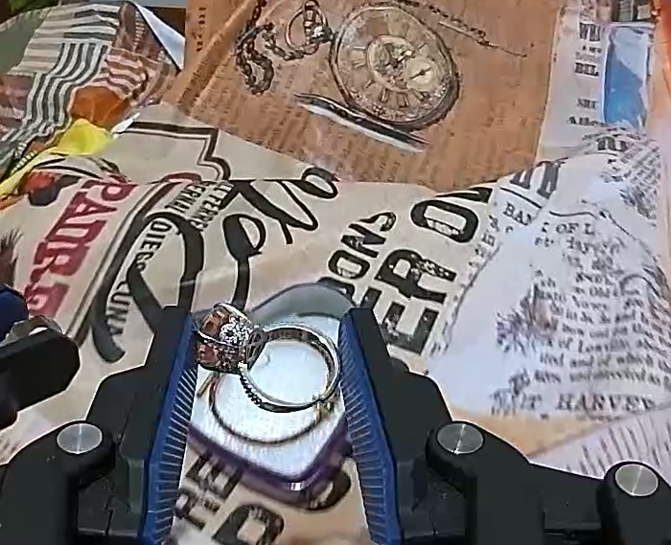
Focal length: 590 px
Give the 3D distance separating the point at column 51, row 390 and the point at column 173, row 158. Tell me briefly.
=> Around 40.0 cm.
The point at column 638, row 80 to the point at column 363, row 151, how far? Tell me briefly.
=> Straight line: 33.4 cm.
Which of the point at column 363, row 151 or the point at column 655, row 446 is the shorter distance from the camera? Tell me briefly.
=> The nearer one is the point at column 655, row 446.
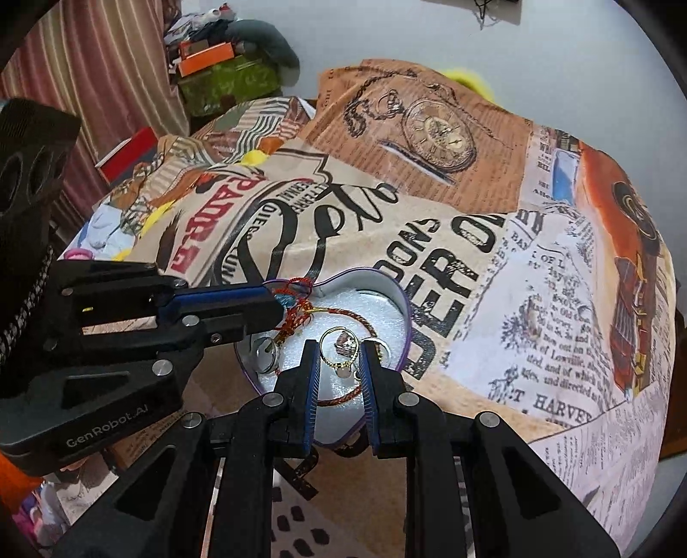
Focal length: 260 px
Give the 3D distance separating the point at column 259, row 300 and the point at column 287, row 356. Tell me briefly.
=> Around 4.2 cm.
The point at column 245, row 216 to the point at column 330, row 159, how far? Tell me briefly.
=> Straight line: 20.7 cm.
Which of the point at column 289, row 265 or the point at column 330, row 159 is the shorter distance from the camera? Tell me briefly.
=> The nearer one is the point at column 289, row 265.
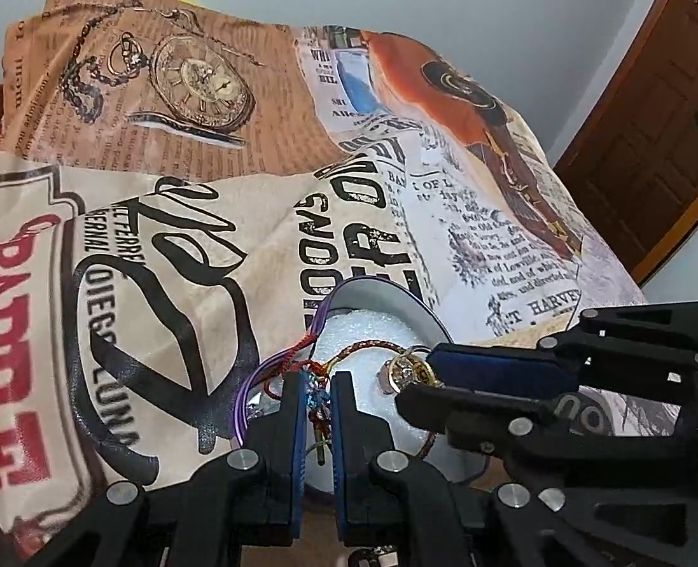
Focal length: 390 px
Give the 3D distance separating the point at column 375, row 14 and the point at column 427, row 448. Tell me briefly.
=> Around 139.9 cm.
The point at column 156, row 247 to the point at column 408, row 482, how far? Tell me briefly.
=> Straight line: 16.6 cm.
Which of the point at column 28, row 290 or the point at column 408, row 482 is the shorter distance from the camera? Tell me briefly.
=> The nearer one is the point at column 408, row 482.
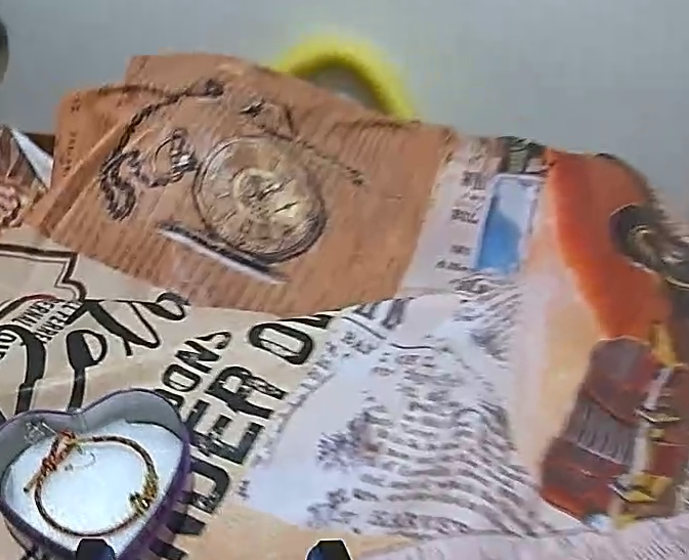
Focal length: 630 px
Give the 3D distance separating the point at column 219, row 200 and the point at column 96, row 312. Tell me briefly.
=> Around 19.3 cm.
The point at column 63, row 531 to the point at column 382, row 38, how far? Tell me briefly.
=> Straight line: 128.2 cm.
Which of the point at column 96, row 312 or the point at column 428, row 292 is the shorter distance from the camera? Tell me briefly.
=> The nearer one is the point at column 96, row 312.
